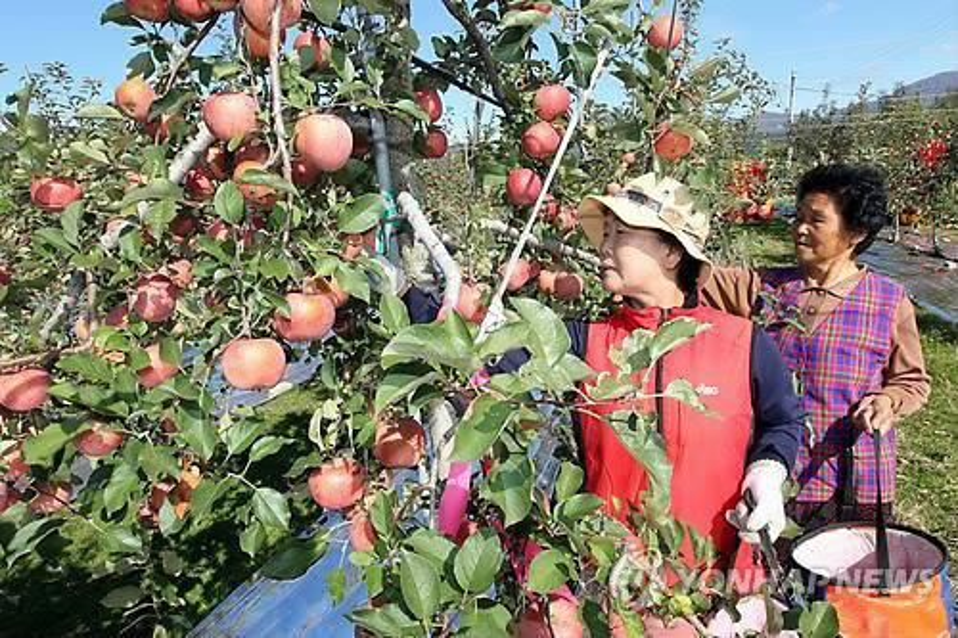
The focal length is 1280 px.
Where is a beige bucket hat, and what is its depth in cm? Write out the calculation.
Location: (652, 213)
Edge pixels: (585, 198), (707, 230)
Span in the image = √((707 − 585)² + (230 − 198)²) = 126 px
True span ≈ 27.1 cm
Depth = focal length × true span / span in the image = 1280 × 27.1 / 126 = 275.3 cm
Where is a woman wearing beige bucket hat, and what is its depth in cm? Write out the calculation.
Location: (709, 363)
Edge pixels: (610, 198), (759, 581)
Span in the image = √((759 − 610)² + (581 − 198)²) = 411 px
True span ≈ 88.9 cm
Depth = focal length × true span / span in the image = 1280 × 88.9 / 411 = 276.9 cm
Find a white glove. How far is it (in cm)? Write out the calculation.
Location: (765, 501)
Edge pixels: (752, 543), (771, 460)
Span in the image = √((771 − 752)² + (543 − 460)²) = 85 px
True span ≈ 17.1 cm
Depth = focal length × true span / span in the image = 1280 × 17.1 / 85 = 257.5 cm
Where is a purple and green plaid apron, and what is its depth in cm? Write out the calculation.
Location: (836, 380)
Edge pixels: (796, 269), (855, 501)
Span in the image = √((855 − 796)² + (501 − 269)²) = 239 px
True span ≈ 67.4 cm
Depth = focal length × true span / span in the image = 1280 × 67.4 / 239 = 361.0 cm
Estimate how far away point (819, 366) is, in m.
3.592
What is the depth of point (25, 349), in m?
2.390
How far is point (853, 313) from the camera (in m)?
3.598
